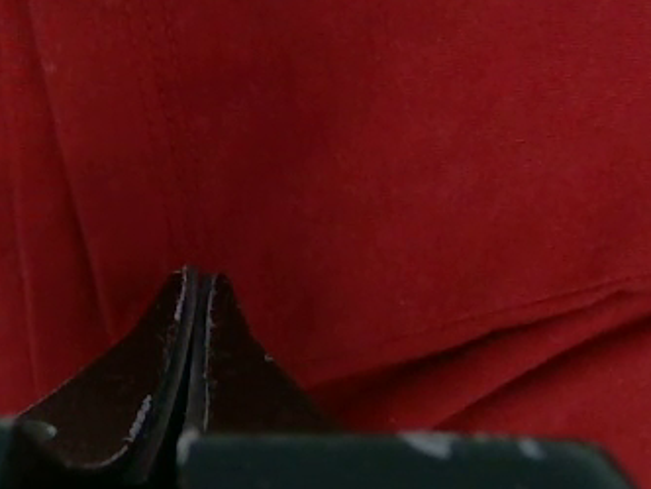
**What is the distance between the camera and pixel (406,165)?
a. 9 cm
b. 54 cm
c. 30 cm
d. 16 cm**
d.

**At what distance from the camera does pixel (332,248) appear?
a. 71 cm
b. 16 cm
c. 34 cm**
b.

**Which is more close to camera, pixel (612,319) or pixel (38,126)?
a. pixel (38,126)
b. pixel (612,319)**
a.

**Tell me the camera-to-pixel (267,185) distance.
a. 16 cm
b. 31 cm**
a.

